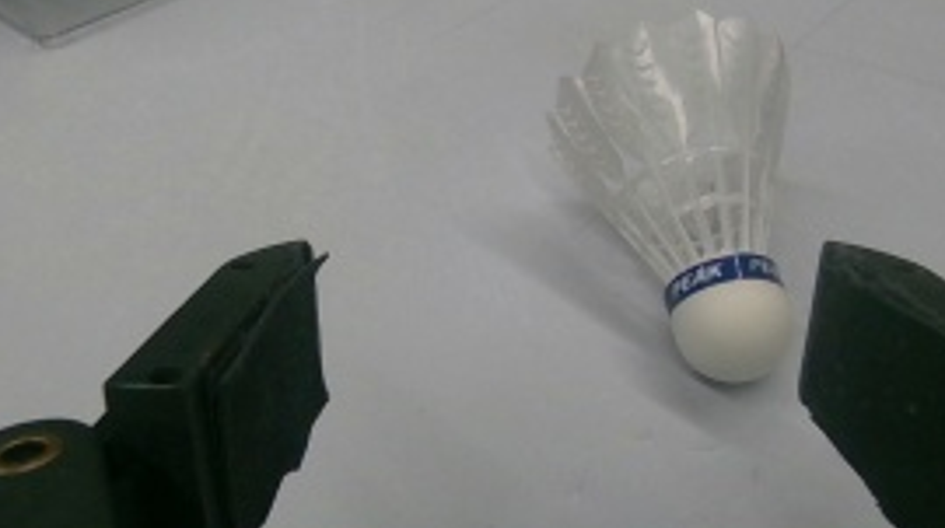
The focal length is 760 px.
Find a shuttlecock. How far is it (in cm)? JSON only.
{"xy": [670, 110], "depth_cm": 17.6}
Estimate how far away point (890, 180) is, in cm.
21.6
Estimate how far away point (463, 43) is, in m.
0.296
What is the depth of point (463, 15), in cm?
31.4
